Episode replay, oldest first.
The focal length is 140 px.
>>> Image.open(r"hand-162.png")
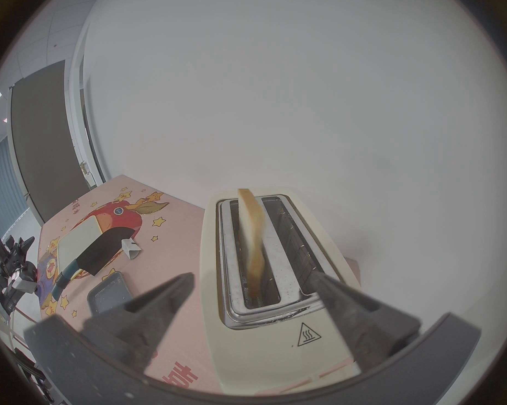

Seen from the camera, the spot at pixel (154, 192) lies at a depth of 499 mm.
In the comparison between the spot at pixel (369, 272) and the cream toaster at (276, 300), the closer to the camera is the cream toaster at (276, 300).
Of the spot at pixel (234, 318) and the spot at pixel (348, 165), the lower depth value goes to the spot at pixel (234, 318).
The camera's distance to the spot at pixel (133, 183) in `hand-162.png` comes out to 578 mm.
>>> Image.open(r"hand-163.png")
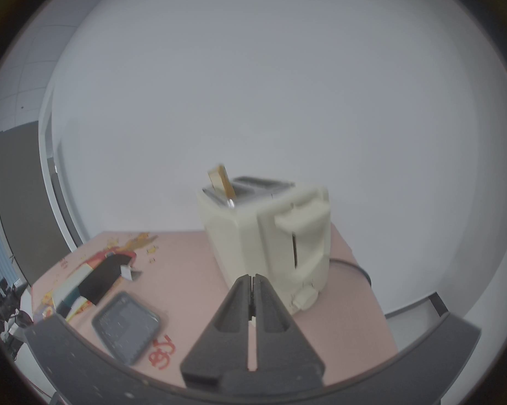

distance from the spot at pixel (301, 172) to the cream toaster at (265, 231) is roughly 276 mm
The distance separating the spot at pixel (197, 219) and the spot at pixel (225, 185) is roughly 303 mm.
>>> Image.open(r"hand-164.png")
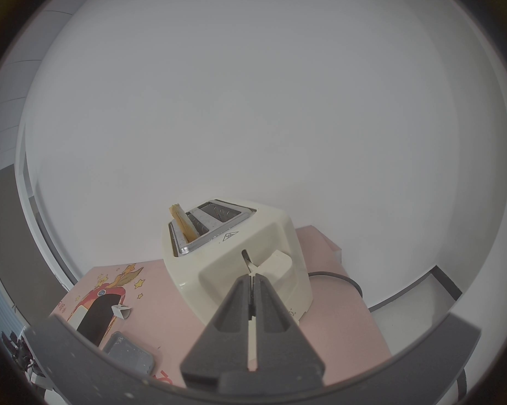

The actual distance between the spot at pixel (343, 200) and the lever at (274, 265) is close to 327 mm.
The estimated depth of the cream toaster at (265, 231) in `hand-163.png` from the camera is 110 mm.
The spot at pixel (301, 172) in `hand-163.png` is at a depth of 344 mm.
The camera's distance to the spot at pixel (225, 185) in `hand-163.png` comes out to 180 mm.
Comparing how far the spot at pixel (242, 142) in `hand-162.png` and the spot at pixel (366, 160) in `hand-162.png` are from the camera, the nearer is the spot at pixel (366, 160) in `hand-162.png`.
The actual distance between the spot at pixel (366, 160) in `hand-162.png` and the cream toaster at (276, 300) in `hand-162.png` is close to 228 mm.
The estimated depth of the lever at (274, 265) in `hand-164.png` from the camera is 108 mm.
